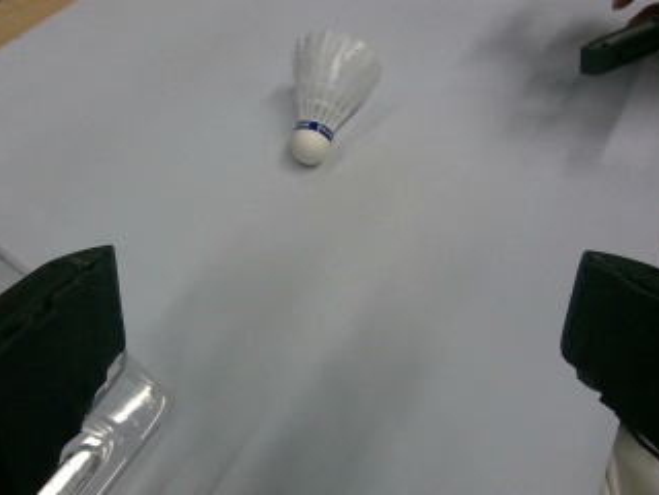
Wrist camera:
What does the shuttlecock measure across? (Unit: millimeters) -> about 48 mm
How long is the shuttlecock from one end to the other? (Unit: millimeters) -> about 68 mm
